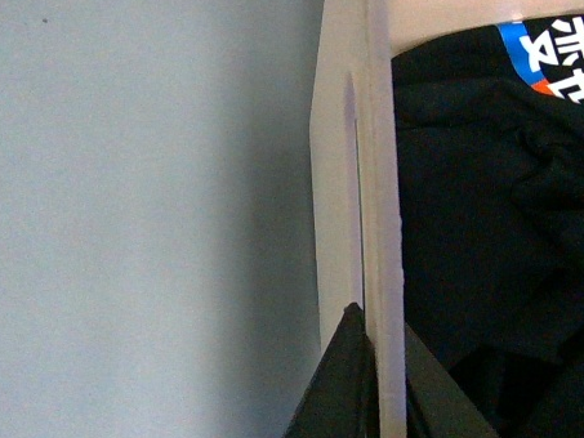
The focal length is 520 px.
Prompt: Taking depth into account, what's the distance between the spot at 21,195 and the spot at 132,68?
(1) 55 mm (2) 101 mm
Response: 2

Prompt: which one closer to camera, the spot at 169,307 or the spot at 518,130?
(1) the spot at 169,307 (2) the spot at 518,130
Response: 2

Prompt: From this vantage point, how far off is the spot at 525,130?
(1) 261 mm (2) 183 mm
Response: 1

